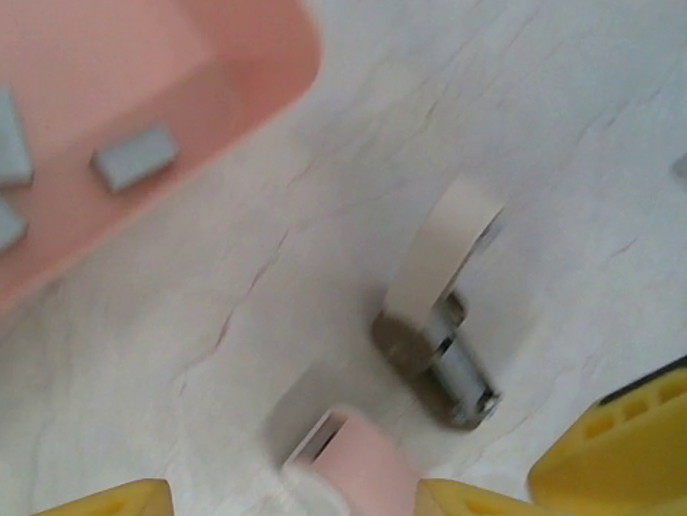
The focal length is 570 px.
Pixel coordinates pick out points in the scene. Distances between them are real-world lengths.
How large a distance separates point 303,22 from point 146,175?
0.066 meters

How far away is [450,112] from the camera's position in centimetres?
26.9

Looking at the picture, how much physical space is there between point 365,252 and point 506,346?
8.5 centimetres

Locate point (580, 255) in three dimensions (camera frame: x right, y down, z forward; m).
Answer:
(0.121, -0.001, 0.305)

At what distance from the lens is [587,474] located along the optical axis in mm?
174

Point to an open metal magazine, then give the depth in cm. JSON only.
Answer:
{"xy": [443, 351], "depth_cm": 21.2}

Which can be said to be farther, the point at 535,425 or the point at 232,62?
the point at 535,425

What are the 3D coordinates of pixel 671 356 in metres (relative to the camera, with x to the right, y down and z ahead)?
(0.187, 0.057, 0.337)

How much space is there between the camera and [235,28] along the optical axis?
0.190m

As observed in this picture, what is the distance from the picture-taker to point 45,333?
15.2 centimetres

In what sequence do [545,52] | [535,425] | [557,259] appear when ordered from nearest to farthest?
[535,425] → [557,259] → [545,52]

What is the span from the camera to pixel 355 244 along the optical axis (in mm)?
221

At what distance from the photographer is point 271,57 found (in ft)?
0.612

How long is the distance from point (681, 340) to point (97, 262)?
33.0cm

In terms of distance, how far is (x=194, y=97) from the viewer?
19.1 cm

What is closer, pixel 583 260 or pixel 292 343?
pixel 292 343

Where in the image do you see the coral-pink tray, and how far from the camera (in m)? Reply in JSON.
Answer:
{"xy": [248, 84], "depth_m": 0.198}

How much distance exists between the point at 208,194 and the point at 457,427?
129 millimetres

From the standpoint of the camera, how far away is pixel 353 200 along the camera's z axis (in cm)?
22.5
